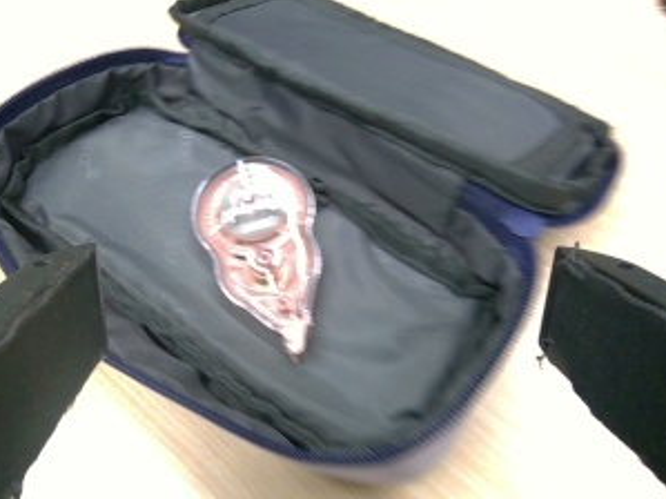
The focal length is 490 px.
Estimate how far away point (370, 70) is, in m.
0.22
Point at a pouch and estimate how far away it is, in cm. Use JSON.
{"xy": [446, 159], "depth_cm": 18.1}
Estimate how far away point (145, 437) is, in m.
0.18
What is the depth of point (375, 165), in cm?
20.3
